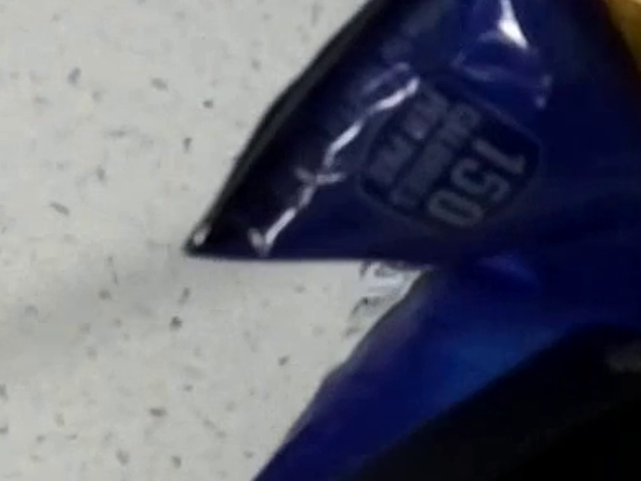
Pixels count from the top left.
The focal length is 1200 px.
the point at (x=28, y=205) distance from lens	24.6 cm
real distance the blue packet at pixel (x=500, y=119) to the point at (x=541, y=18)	1.3 cm
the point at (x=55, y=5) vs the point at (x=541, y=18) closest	The point at (x=541, y=18)
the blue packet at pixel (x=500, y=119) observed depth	14.2 cm
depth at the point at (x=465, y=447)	10.8 cm
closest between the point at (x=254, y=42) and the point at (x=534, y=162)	The point at (x=534, y=162)
